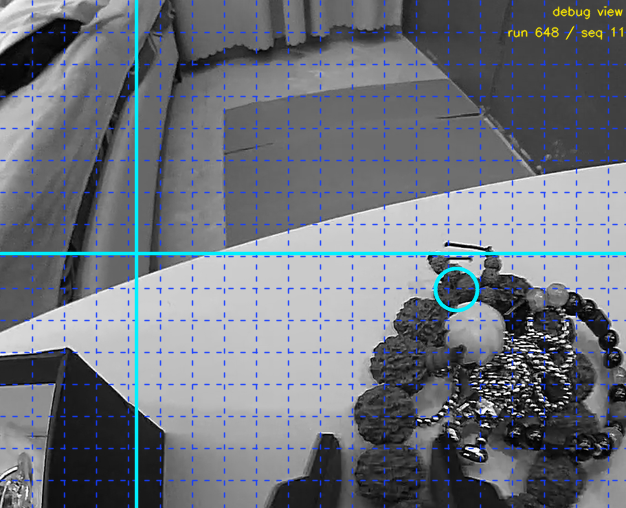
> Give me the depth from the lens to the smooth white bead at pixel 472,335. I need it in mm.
113
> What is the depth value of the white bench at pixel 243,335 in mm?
151
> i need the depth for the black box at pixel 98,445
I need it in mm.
88
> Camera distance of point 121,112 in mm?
690
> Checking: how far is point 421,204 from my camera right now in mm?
184
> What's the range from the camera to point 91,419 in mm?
88
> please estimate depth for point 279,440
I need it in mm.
124
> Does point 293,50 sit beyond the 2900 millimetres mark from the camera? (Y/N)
N
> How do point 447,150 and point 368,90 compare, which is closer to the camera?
point 447,150
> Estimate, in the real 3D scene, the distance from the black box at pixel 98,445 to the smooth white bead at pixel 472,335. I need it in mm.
106
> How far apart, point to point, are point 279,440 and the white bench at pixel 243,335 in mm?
42
